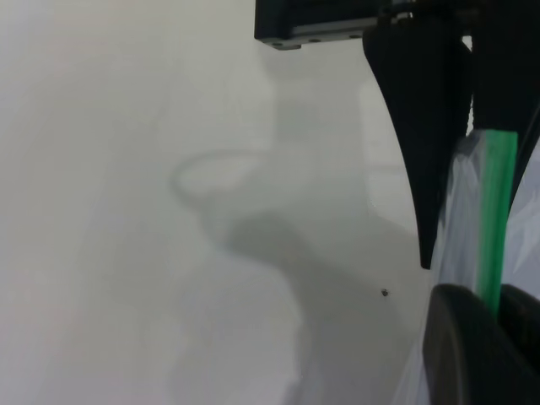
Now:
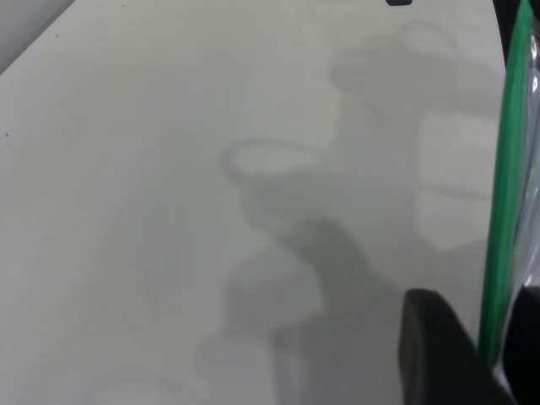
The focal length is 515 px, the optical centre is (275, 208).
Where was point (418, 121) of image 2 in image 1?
[346, 74]
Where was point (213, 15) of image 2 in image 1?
out of view
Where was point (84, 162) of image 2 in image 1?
[21, 169]
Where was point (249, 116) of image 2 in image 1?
[178, 94]
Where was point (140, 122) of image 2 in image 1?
[70, 119]
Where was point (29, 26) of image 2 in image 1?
out of view
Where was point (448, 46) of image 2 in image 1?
out of view
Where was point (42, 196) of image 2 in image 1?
out of view
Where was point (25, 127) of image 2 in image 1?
out of view
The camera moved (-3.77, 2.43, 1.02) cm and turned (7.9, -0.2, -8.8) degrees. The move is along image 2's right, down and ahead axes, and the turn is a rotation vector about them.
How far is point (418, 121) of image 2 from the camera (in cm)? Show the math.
Same point in image 1: (346, 74)
Lens distortion: small
Corrected for the turn = (346, 74) rotated by (-7.9, 0.2, 8.8) degrees = (360, 159)
Disparity in x = 360 - 418 = -58 px
Pixels from centre = 360 - 275 = 85 px
Depth = (focal length * move right - pixels from centre * move ahead) / disparity = (515 * (-3.77) - 85 * 1.02) / (-58) = (-1941.55 - 86.7) / (-58) = -2028.25 / (-58) = 35.0 cm
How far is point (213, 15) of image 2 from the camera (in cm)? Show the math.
Same point in image 1: out of view, so can't triangulate
Depth by eye ≈ 39.1 cm
